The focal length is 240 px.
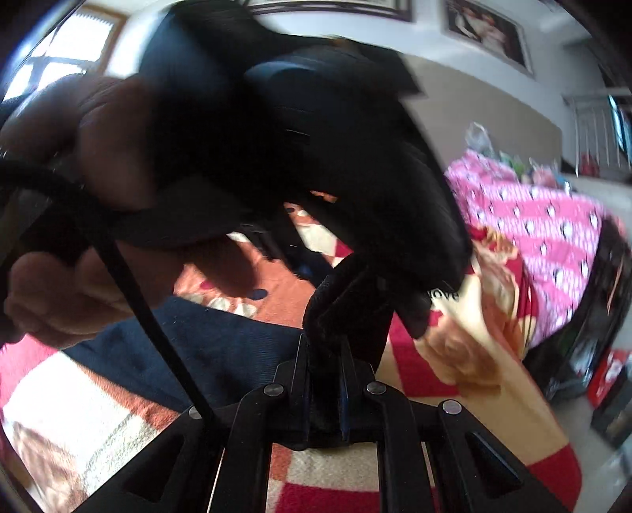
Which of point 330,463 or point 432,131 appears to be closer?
point 330,463

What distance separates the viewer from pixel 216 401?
0.494 ft

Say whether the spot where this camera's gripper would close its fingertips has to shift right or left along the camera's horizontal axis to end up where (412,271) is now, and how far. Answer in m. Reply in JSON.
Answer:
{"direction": "right", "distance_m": 0.032}

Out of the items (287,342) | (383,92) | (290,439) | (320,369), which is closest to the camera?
(383,92)

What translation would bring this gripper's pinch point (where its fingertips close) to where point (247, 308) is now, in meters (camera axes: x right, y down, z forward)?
(-0.085, -0.003, 0.152)

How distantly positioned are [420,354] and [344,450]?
13.4 cm

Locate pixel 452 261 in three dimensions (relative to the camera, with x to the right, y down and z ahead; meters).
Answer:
(0.041, -0.006, 0.067)

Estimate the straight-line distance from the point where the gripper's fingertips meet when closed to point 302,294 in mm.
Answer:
200

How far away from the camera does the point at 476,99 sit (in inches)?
39.17

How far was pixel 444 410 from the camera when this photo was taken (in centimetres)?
6.3

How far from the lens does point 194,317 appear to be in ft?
0.73

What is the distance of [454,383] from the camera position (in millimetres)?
185

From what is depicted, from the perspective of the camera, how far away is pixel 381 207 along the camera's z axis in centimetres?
6.5

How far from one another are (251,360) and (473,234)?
101.0 centimetres

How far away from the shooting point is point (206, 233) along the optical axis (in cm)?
6.4

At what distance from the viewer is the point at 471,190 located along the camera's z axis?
3.238 feet

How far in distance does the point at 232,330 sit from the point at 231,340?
0.046 feet

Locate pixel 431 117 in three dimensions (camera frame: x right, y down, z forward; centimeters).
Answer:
(70.4, -100.4, 113.3)

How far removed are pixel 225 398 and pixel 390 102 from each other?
189mm

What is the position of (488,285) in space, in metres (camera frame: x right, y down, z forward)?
(0.334, 0.010, 0.393)

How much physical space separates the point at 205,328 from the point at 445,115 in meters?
1.66

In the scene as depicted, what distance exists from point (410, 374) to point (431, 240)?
0.568ft

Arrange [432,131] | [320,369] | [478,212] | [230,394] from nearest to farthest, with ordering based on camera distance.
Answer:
[320,369]
[230,394]
[478,212]
[432,131]

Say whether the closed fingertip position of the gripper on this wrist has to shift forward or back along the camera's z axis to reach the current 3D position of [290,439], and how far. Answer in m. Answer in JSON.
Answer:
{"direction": "back", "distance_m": 0.064}

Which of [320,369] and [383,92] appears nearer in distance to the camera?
[383,92]

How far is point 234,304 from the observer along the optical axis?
0.28 metres
